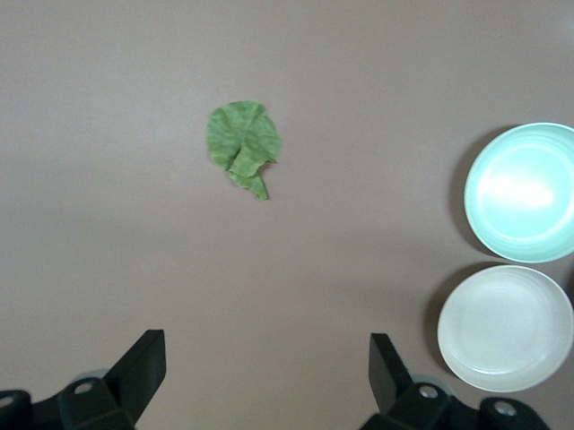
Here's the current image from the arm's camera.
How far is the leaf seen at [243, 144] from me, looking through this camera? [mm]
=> 511 mm
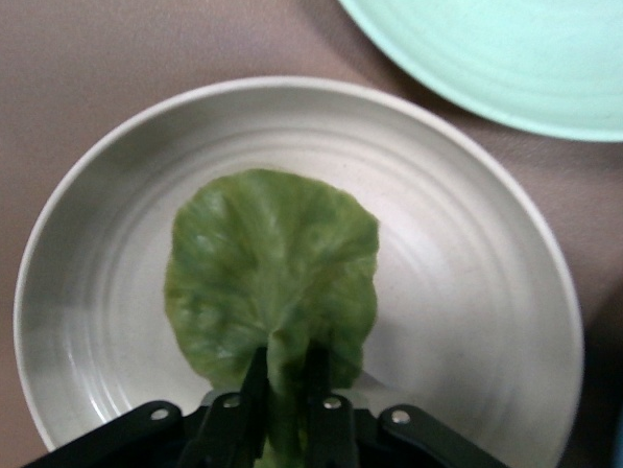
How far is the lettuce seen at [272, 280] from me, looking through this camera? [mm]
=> 129 mm
